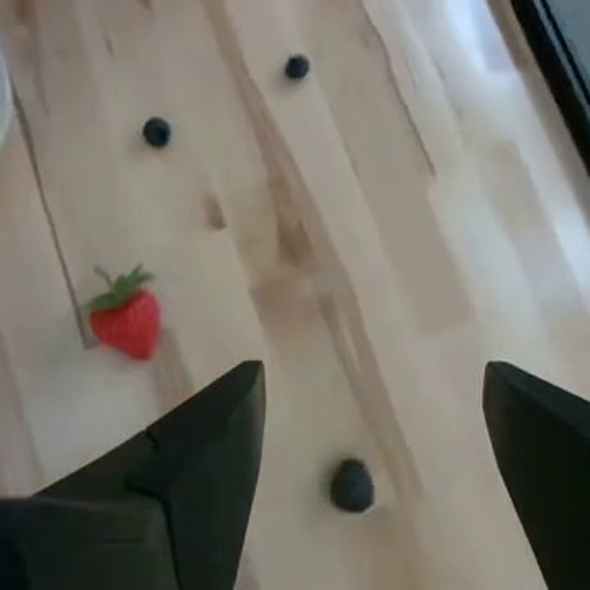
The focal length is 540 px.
Operator: Measured only along the gripper's pointing direction, how far away from the fingertips is the dark round berry? Reply in plain English.
Robot: Roughly 130 millimetres.
Operator: which direction should the robot hand go, and how much, to face the dark round berry straight on
Reply in plain English.
Robot: 2 millimetres to the left and 136 millimetres down to line up with the dark round berry.
